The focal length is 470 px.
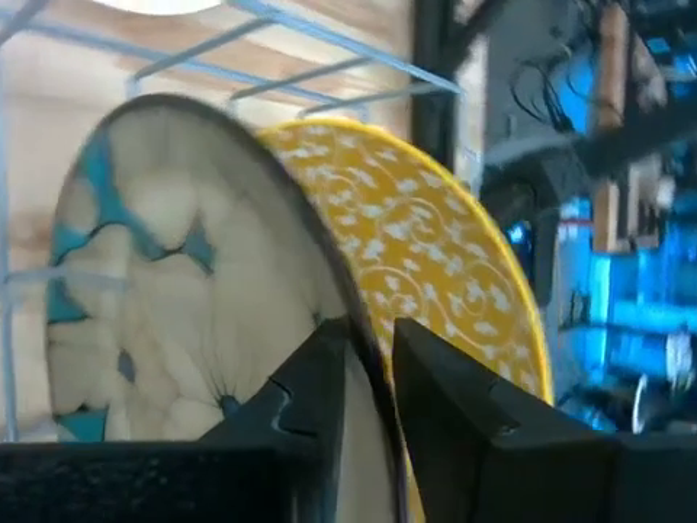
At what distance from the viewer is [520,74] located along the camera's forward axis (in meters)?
2.16

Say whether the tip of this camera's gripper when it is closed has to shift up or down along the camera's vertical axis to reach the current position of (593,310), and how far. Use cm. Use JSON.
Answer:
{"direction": "down", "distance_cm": 36.2}

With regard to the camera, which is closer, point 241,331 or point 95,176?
point 241,331

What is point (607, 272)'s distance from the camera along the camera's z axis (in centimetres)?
369.5

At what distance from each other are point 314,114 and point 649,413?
11.736ft

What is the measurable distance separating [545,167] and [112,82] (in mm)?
366

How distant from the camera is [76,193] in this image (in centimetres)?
19.9

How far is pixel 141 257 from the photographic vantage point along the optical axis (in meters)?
0.19

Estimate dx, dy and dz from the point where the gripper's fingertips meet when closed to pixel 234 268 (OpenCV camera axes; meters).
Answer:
(-0.043, -0.016, 0.036)

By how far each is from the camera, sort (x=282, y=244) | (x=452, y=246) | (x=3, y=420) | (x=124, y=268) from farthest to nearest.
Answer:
(x=3, y=420)
(x=124, y=268)
(x=452, y=246)
(x=282, y=244)

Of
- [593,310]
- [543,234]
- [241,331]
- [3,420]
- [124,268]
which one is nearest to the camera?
[241,331]

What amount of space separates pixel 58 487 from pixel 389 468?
7.2 cm

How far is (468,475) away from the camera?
2.53 inches

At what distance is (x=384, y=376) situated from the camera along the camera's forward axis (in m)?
0.10

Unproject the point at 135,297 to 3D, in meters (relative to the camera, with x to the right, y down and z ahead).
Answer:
(-0.090, 0.015, 0.196)

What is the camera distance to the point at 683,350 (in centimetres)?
339.8

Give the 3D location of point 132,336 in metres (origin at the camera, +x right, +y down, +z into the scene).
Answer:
(-0.093, 0.032, 0.201)

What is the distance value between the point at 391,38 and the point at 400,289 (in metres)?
0.39

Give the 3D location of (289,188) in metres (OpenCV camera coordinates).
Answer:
(-0.013, -0.017, 0.107)

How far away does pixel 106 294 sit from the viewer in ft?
0.69

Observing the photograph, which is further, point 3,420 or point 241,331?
point 3,420

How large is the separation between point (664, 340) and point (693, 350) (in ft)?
0.59

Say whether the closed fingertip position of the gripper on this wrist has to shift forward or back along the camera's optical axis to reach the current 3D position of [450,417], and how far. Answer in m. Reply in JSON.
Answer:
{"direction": "back", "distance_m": 0.040}

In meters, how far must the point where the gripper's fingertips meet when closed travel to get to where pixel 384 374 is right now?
0.01

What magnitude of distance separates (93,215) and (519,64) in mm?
2301

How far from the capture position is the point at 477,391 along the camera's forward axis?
71 millimetres

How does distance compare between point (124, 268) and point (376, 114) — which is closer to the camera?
point (124, 268)
